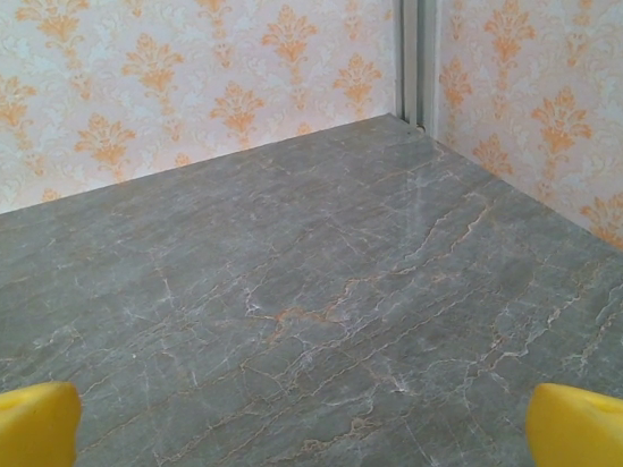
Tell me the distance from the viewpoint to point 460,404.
20.2 cm
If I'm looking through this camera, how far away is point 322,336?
24.7 cm
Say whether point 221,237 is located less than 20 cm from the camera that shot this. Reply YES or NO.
NO
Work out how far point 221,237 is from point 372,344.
15.8 cm
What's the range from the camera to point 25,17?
38.6 cm
